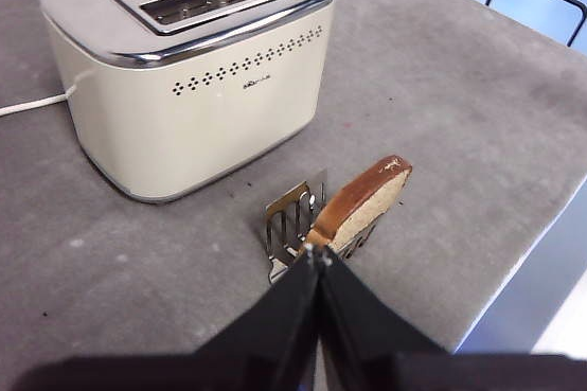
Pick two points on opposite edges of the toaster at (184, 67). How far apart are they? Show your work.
Physical size ≈ 25.3 cm
Edges: (68, 99), (330, 27)
Size in pixels = √((330 − 68)² + (99 − 27)²) = 272 px
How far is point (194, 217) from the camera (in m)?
0.47
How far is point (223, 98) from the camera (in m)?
0.42
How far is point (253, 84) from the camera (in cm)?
43.9
